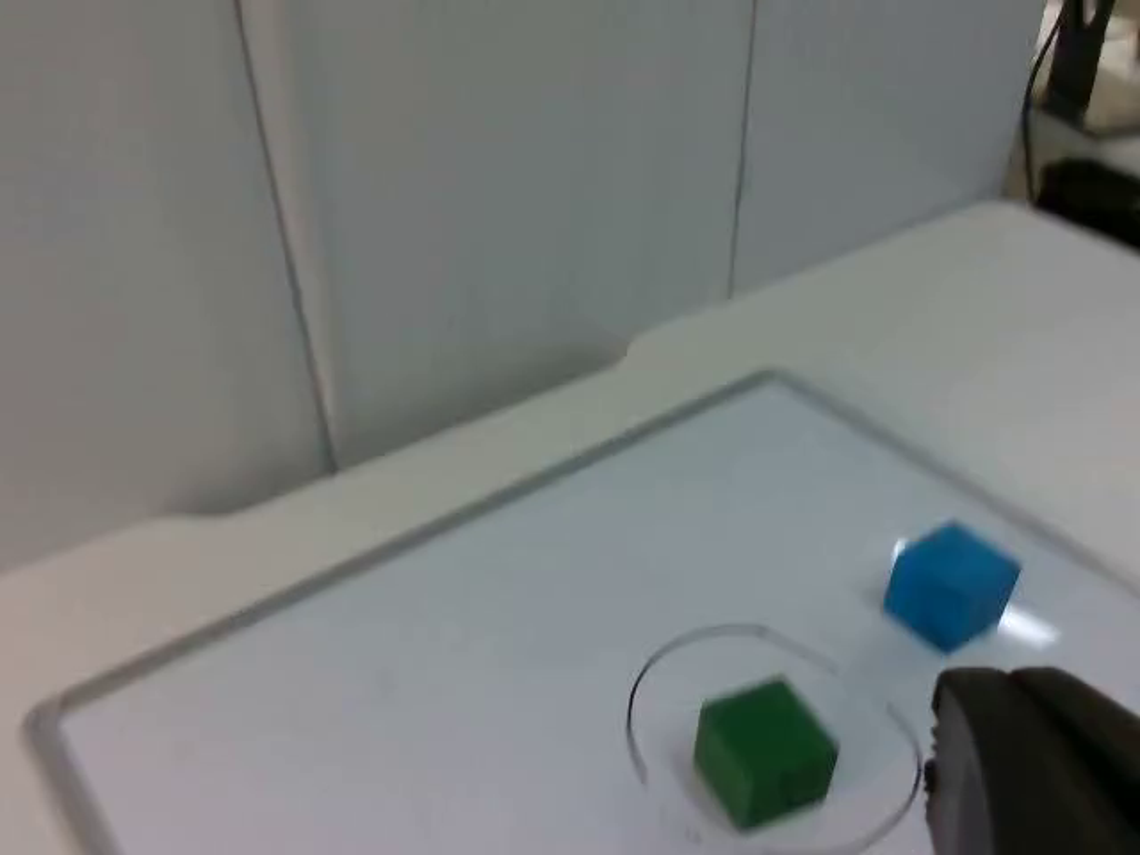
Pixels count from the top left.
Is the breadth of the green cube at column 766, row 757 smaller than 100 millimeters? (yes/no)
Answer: yes
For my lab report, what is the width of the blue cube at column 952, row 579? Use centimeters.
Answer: 7.2 centimeters
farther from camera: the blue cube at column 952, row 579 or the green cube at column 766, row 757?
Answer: the blue cube
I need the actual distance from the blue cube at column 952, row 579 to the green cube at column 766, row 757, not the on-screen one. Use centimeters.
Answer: 16.9 centimeters
